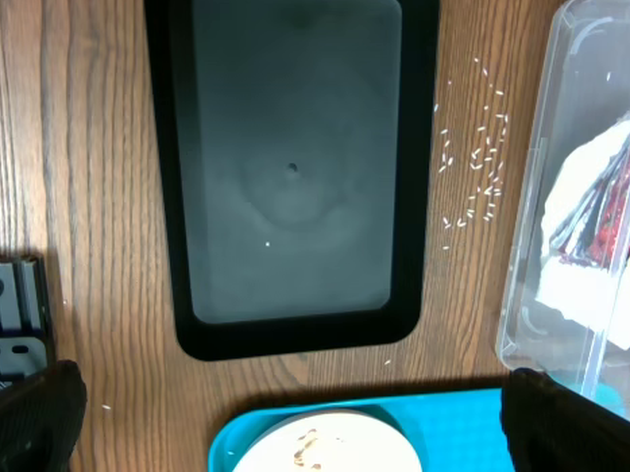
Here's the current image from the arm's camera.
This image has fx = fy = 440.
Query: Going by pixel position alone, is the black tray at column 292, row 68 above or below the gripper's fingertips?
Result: above
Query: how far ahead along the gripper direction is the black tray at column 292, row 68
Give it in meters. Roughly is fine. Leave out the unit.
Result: 0.26
